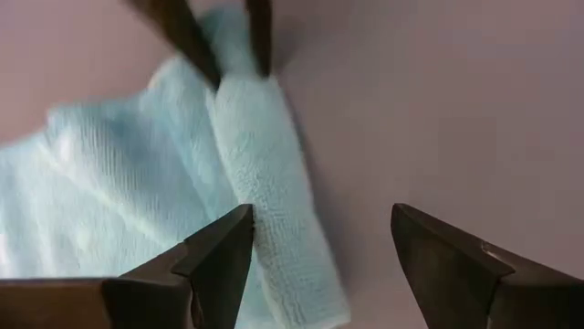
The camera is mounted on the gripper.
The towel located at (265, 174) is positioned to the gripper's left.
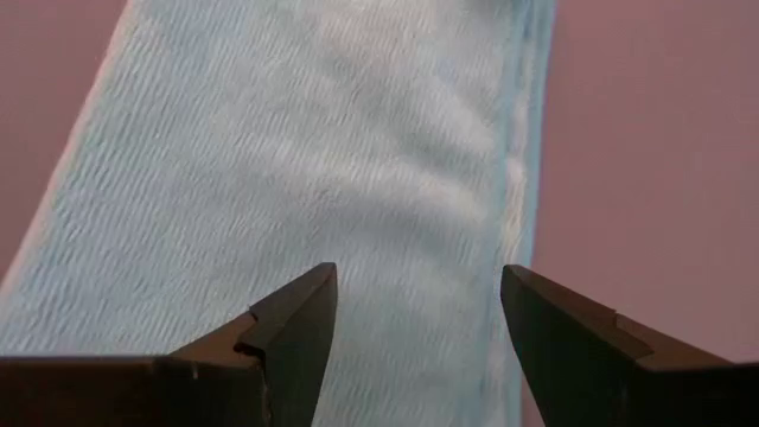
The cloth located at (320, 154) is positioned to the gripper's left.
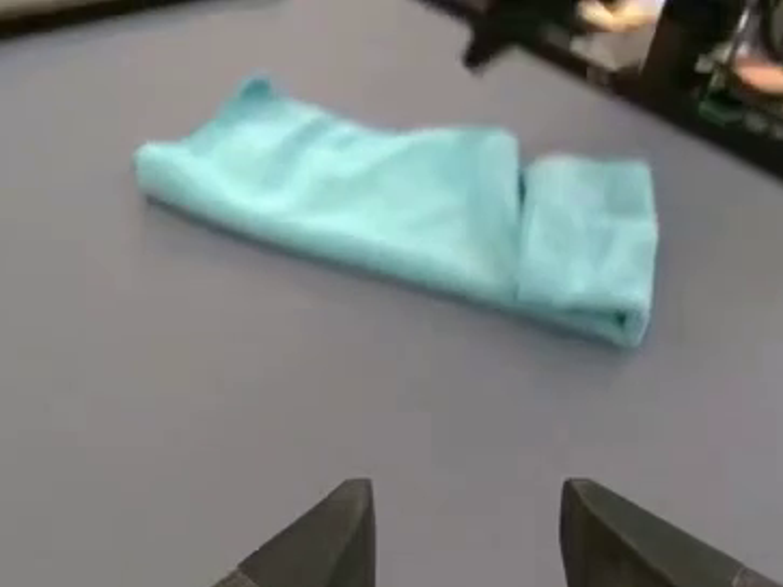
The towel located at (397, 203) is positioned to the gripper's left.
